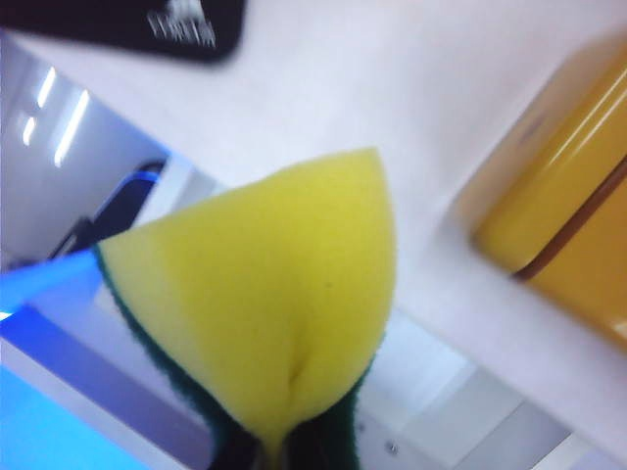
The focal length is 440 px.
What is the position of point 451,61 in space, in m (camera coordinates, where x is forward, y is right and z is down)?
(0.177, 0.052, -0.068)

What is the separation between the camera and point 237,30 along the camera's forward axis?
0.19 metres

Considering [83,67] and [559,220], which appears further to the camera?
[83,67]

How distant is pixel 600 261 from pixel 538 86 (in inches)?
3.19

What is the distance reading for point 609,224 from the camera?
0.401 feet

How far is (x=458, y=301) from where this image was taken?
19.9cm

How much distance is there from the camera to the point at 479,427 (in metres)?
0.40

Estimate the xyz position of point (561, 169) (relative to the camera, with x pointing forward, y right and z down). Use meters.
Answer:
(0.123, 0.067, -0.018)

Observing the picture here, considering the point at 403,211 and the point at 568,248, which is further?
the point at 403,211

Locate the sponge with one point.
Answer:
(265,305)

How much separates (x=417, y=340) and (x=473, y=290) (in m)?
0.20

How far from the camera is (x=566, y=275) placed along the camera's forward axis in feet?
0.42

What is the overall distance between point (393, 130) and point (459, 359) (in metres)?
0.26

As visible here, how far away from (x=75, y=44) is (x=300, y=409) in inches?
7.87

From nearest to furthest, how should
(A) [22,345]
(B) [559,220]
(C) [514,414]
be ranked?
1. (B) [559,220]
2. (A) [22,345]
3. (C) [514,414]

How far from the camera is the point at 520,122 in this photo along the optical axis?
0.17 metres

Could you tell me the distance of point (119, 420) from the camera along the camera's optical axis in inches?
11.31

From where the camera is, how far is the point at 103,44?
0.20m
